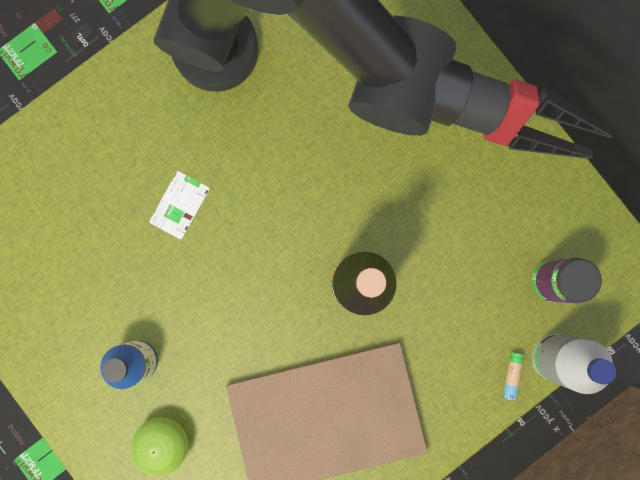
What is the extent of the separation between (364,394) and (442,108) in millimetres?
424

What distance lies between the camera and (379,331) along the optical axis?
1.044 meters

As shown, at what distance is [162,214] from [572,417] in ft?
3.739

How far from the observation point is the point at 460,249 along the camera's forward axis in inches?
41.38

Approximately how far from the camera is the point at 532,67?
4.722ft

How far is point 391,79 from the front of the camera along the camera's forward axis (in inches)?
30.65

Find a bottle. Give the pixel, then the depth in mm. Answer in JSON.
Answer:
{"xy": [128, 364], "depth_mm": 937}

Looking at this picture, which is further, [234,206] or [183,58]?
[234,206]

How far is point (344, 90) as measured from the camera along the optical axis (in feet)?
3.500

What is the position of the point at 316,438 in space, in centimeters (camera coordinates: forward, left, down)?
(101.4, 0.5, 27.8)

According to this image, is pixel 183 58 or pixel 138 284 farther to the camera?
pixel 138 284

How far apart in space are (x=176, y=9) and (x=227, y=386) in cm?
51.0

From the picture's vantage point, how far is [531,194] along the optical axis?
105.6 cm

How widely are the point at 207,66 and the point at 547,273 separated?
534 millimetres

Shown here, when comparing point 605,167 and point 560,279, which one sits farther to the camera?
point 605,167

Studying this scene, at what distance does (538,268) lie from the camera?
3.378ft

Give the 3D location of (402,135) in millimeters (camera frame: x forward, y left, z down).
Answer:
(1062, -121, -154)

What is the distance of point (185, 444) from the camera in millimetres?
990
